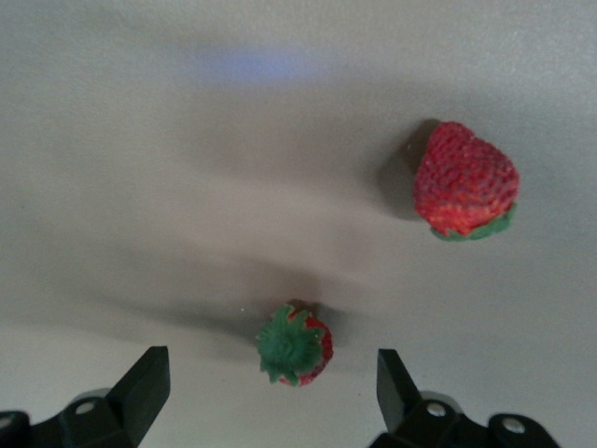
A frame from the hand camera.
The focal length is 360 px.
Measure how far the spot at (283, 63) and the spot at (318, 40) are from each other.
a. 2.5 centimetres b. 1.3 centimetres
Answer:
b. 1.3 centimetres
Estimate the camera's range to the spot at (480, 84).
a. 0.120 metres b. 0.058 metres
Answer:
a. 0.120 metres
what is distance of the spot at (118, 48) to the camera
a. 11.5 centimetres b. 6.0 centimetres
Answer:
a. 11.5 centimetres
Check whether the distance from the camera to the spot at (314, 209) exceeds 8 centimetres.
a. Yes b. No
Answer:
a. Yes
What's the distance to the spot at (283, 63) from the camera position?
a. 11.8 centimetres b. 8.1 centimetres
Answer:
a. 11.8 centimetres
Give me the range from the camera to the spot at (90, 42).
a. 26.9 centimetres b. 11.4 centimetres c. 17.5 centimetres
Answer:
b. 11.4 centimetres
